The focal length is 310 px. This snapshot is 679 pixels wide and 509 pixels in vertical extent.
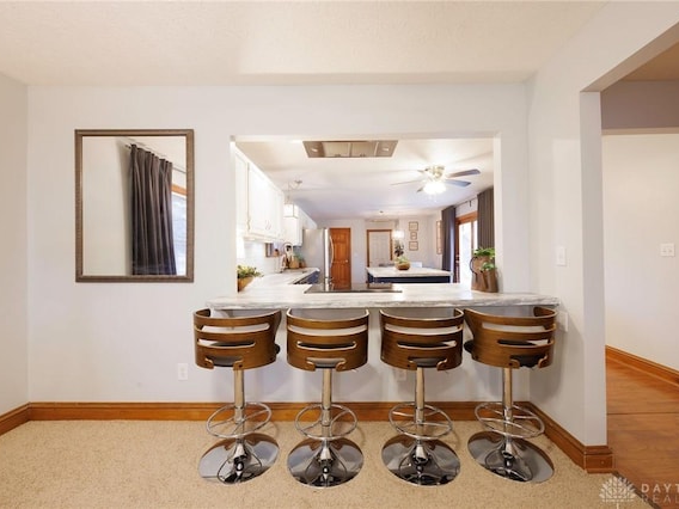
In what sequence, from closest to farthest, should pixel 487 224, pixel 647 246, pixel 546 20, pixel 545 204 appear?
1. pixel 546 20
2. pixel 545 204
3. pixel 647 246
4. pixel 487 224

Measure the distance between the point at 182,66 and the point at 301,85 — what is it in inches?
31.6

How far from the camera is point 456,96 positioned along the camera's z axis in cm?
228

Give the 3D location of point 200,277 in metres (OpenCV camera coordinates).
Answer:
(-1.04, 0.18, 2.34)

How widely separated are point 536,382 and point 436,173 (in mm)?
2795

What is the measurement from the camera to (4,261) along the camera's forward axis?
223cm

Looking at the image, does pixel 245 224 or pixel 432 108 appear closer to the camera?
pixel 432 108

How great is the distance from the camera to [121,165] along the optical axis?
239cm

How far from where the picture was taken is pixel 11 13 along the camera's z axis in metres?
1.65

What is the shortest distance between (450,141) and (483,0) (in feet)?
5.64

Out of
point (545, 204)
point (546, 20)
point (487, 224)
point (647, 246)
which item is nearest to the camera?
point (546, 20)

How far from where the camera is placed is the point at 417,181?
15.5 feet

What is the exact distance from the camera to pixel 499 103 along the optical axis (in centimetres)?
227

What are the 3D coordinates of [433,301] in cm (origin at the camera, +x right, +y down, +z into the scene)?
(61, 31, 197)

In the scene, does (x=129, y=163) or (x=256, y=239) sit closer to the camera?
(x=129, y=163)

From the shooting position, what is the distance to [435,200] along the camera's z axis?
22.6ft

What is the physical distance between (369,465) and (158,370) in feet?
5.50

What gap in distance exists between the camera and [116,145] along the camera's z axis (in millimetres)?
2381

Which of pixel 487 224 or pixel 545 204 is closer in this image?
pixel 545 204

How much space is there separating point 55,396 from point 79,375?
9.3 inches

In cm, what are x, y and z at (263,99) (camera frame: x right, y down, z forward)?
(-57, -117, 233)

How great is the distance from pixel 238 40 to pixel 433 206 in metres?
6.78

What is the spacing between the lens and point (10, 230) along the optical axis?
7.45ft
